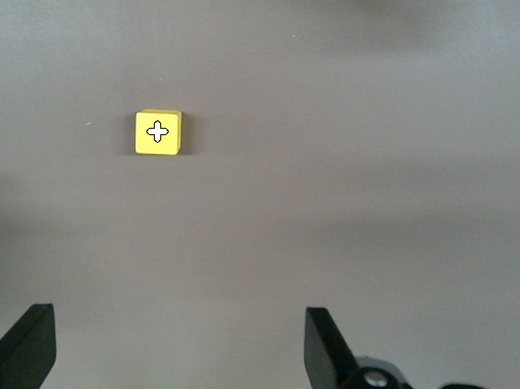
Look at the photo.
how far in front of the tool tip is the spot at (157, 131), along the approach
Approximately 35.7 cm.
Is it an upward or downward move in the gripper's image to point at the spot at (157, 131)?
Up.
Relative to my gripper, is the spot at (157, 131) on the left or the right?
Left.
